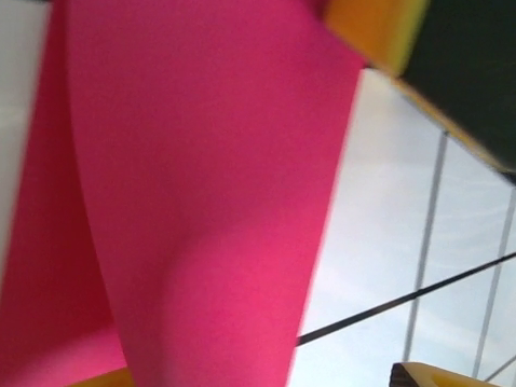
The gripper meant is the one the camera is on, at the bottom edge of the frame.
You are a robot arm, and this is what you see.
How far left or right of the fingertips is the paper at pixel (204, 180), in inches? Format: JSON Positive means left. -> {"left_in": 0.8}
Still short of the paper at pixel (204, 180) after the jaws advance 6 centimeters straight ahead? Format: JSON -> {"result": false}
